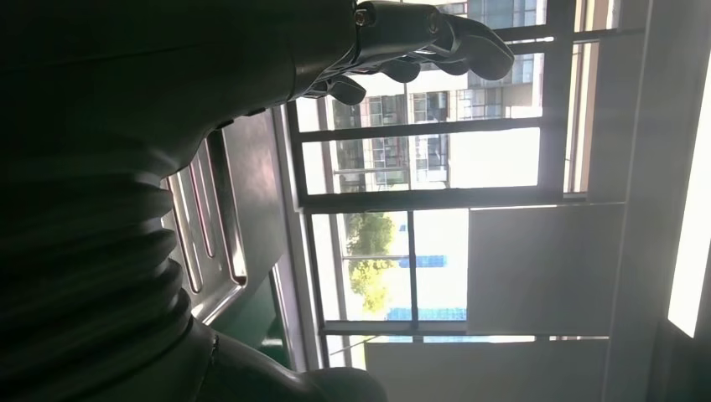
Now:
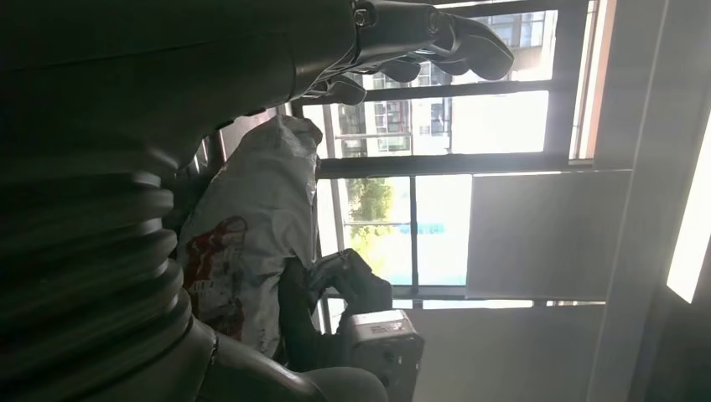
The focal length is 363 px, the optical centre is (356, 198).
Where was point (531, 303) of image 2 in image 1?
[534, 338]
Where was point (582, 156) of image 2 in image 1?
[576, 189]
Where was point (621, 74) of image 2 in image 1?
[609, 111]
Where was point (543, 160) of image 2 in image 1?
[539, 193]
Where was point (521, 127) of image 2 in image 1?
[515, 162]
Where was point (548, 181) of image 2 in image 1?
[545, 214]
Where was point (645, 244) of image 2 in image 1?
[644, 277]
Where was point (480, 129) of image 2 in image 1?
[476, 164]
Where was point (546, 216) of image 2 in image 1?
[544, 249]
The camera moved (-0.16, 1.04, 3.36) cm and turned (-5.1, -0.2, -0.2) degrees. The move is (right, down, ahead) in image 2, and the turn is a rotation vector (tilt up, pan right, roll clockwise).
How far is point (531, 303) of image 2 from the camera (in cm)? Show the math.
Same point in image 1: (534, 338)
Lens distortion: small
Without the rotation = (534, 338) rotated by (5.1, 0.2, 0.2) degrees = (530, 303)
Disparity in x = 530 − 531 = -1 px, too small to triangulate
Depth by eye ≈ 295.3 cm
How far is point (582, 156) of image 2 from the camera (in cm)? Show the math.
Same point in image 1: (576, 189)
Lens distortion: small
Without the rotation = (576, 189) rotated by (5.1, 0.2, 0.2) degrees = (579, 157)
Disparity in x = 579 − 582 = -3 px, too small to triangulate
Depth by eye ≈ 263.9 cm
